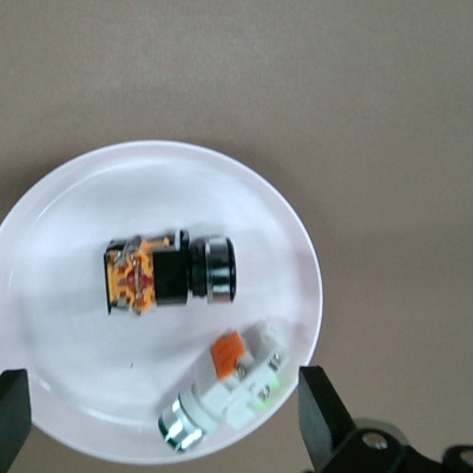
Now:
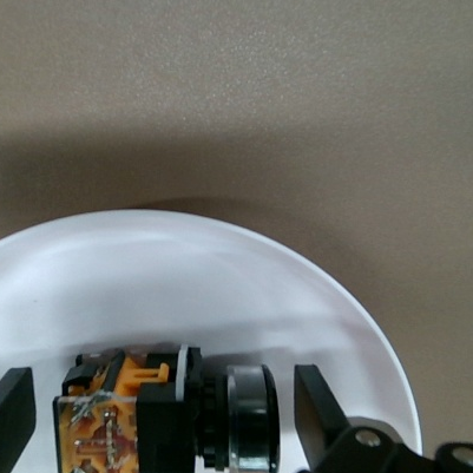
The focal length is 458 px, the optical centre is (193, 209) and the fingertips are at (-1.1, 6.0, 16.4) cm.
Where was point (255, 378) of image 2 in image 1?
[221, 243]
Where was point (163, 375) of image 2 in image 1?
[166, 243]
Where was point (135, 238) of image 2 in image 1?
[146, 162]
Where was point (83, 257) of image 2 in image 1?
[114, 175]
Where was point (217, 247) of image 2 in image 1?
[197, 166]
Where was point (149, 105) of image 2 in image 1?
[151, 82]
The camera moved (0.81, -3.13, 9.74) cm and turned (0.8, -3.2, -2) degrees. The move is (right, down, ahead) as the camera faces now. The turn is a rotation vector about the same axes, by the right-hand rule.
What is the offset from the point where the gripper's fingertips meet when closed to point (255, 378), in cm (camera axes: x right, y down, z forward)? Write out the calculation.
In image 1: (221, 243)
Lens distortion: small
Without the rotation = (221, 243) rotated by (-0.8, 3.2, 2) degrees = (246, 251)
Shift in y = 251 - 378 = -127 px
Pixels from centre = 251 - 209 = 42 px
Depth = (focal length * move down - pixels from centre * move ahead) / shift = (458 * (-3.13) - 42 * 9.74) / (-127) = (-1433.54 - 409.08) / (-127) = -1842.62 / (-127) = 14.5 cm
Right of the camera = (x - centre x) * depth / focal length = (255 - 193) * 14.5 / 458 = 2.0 cm
Down from the camera = (y - centre y) * depth / focal length = (378 - 209) * 14.5 / 458 = 5.4 cm
From the fingertips = (right, down, depth) - fingertips = (2.0, 5.4, 14.5) - (-1.1, 6.0, 16.4) = (3.1, -0.6, -1.9) cm
Between the fingers? maybe
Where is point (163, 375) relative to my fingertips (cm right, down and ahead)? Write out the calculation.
In image 1: (166, 243)
Lens distortion: small
Without the rotation = (166, 243) rotated by (-0.8, 3.2, 2) degrees = (190, 249)
Shift in y = 249 - 375 = -126 px
Pixels from centre = 249 - 209 = 40 px
Depth = (focal length * move down - pixels from centre * move ahead) / shift = (458 * (-3.13) - 40 * 9.74) / (-126) = (-1433.54 - 389.6) / (-126) = -1823.14 / (-126) = 14.5 cm
Right of the camera = (x - centre x) * depth / focal length = (163 - 193) * 14.5 / 458 = -0.9 cm
Down from the camera = (y - centre y) * depth / focal length = (375 - 209) * 14.5 / 458 = 5.3 cm
From the fingertips = (right, down, depth) - fingertips = (-0.9, 5.3, 14.5) - (-1.1, 6.0, 16.4) = (0.2, -0.7, -1.9) cm
Between the fingers? yes
